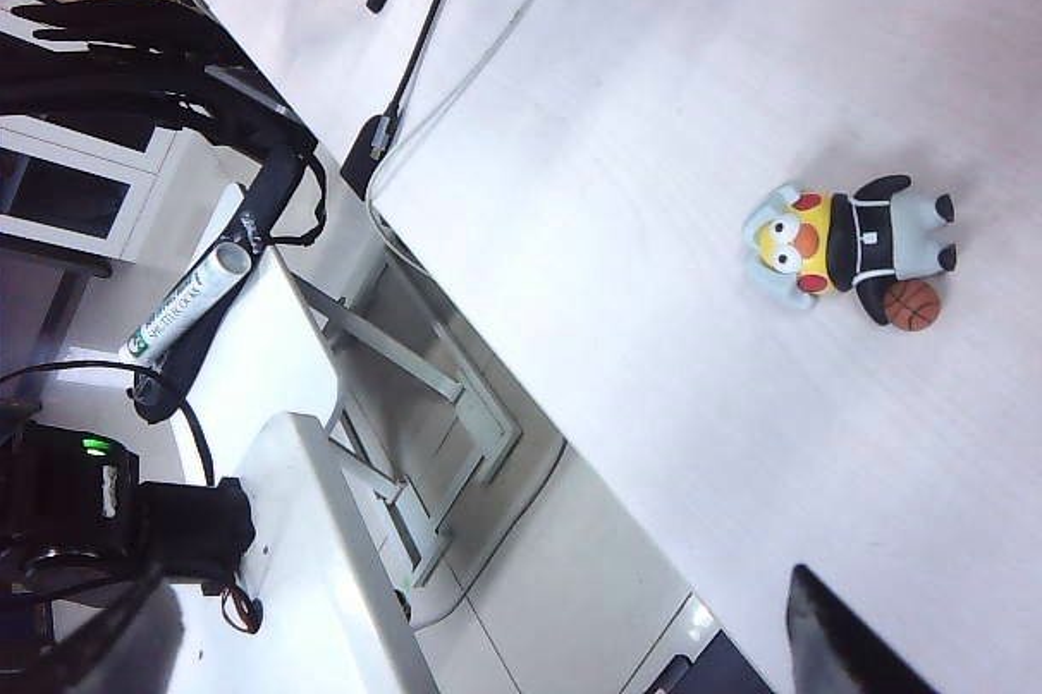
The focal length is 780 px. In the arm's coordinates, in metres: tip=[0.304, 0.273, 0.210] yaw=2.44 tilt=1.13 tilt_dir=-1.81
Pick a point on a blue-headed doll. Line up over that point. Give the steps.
Blue-headed doll: pixel (845, 241)
Where the gripper would land: (978, 607)
Error right in the picture ≈ -0.009 m
Error up in the picture ≈ 0.101 m
Picture right, in the arm's axes = (cos(yaw), sin(yaw)) = (cos(2.44), sin(2.44)) = (-0.764, 0.645)
Picture up, in the arm's axes = (-sin(yaw), cos(yaw)) = (-0.645, -0.764)
Move = error right · picture right + error up · picture up = -0.009 · (-0.764, 0.645) + 0.101 · (-0.645, -0.764) = (-0.058, -0.083) m
Goal = tip + move = (0.304, 0.273) + (-0.058, -0.083) = (0.246, 0.190) m
Length of the move = √((-0.058)² + (-0.083)²) = 0.101 m
Lined up before moving (within 0.02 m)? 0.101 ≥ 0.02, so no
